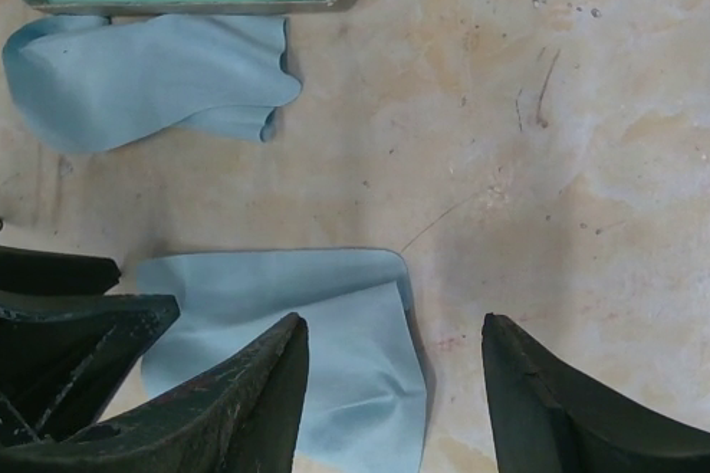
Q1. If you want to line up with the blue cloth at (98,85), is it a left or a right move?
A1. Left for the blue cloth at (98,85).

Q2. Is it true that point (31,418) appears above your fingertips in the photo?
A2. No.

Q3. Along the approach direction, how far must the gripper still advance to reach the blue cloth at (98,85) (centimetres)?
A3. 13.7 cm ahead.

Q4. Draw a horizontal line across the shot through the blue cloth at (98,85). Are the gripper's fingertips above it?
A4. No.

